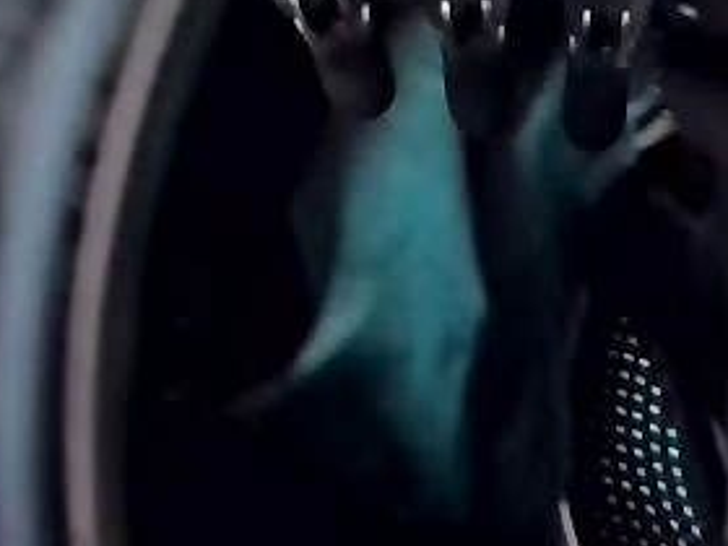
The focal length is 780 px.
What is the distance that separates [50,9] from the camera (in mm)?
183

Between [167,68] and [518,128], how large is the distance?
86 millimetres

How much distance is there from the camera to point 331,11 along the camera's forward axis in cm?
13.7

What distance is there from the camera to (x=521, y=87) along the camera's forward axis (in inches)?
6.52

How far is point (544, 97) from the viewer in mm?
171

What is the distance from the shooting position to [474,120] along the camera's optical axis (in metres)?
0.20

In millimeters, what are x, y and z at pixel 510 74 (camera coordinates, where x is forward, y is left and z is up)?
(151, -28, 38)

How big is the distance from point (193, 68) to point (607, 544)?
1.569 feet

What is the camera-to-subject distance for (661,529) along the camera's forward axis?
54.5 centimetres

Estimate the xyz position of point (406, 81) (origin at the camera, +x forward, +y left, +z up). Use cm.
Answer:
(19.2, -1.1, 4.5)

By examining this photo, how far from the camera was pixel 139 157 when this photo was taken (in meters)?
0.21

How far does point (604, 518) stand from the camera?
1.816 ft

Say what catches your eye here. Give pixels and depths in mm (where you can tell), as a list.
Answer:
- teal cloth (396, 305)
- washing machine (63, 435): 222 mm
